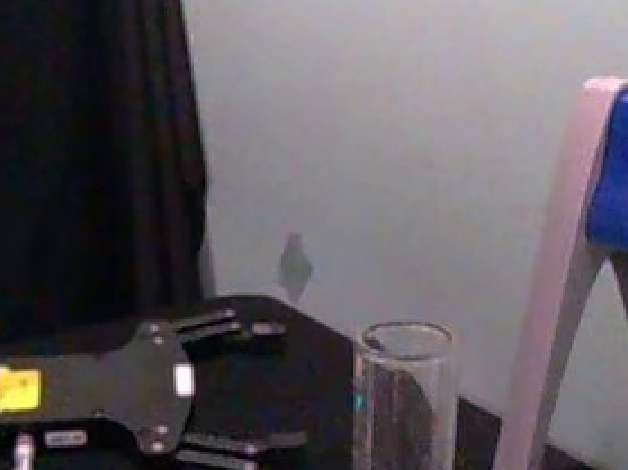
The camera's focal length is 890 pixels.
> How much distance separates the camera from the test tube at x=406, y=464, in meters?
Around 0.133 m
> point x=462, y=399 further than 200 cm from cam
Nope
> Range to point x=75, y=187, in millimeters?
Around 1036 mm
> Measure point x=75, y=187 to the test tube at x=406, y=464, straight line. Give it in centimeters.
Around 95.2 cm
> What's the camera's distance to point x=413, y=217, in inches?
Around 28.3 in
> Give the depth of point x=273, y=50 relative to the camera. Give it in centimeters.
Around 85.6 cm
